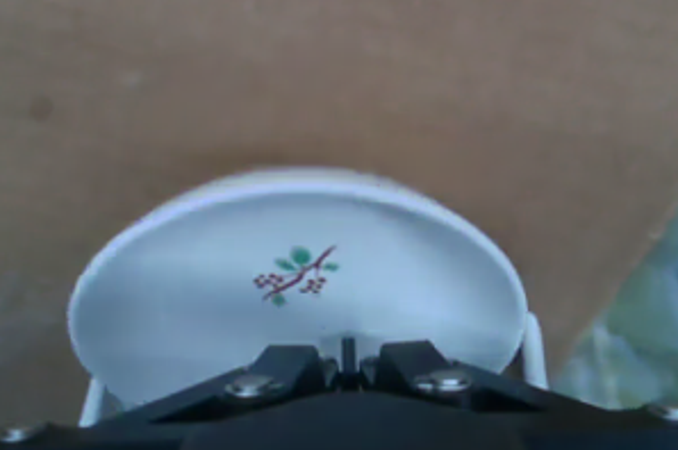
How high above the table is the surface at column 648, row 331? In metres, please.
0.000 metres
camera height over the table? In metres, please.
0.179 metres
